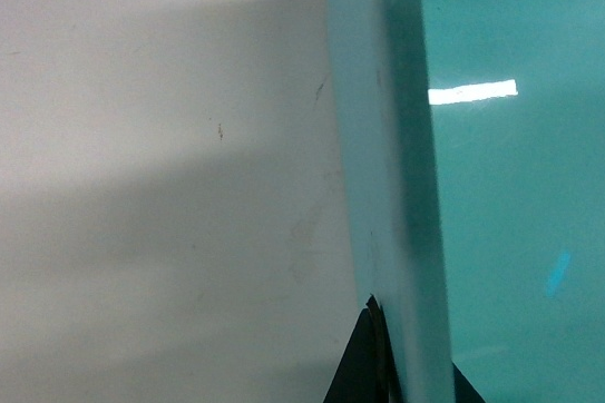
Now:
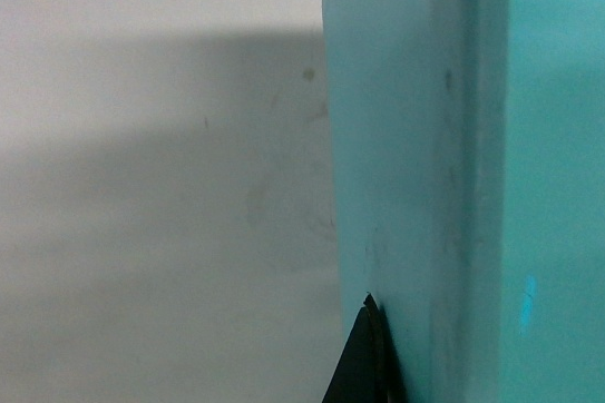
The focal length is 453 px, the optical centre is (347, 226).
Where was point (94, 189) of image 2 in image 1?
[123, 249]
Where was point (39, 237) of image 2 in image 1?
[55, 320]
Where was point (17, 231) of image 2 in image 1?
[26, 313]
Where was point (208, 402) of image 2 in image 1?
out of view
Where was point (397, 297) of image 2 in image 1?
on the gripper
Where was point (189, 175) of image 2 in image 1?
[252, 219]
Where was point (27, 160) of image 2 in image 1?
[35, 215]
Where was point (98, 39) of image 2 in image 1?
[121, 40]
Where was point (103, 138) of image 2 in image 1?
[132, 176]
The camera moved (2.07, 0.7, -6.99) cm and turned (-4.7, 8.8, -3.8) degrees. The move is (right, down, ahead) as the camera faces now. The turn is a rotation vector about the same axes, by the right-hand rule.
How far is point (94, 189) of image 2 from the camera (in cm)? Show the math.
In image 1: (123, 249)
Lens distortion: small
With the camera's turn undone = (123, 249) rotated by (4.7, -8.8, 3.8) degrees = (28, 193)
Parallax in x = 28 - 94 = -66 px
Pixels from centre = 28 - 347 = -319 px
Depth = (focal length * move right - pixels from centre * move ahead) / parallax = (453 * 2.07 - (-319) * (-6.99)) / (-66) = (937.71 - 2229.81) / (-66) = -1292.1 / (-66) = 19.6 cm
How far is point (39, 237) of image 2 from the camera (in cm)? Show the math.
In image 1: (55, 320)
Lens distortion: small
With the camera's turn undone = (55, 320) rotated by (4.7, -8.8, 3.8) degrees = (-56, 267)
Parallax in x = -56 - 39 = -95 px
Pixels from centre = -56 - 347 = -403 px
Depth = (focal length * move right - pixels from centre * move ahead) / parallax = (453 * 2.07 - (-403) * (-6.99)) / (-95) = (937.71 - 2816.97) / (-95) = -1879.26 / (-95) = 19.8 cm
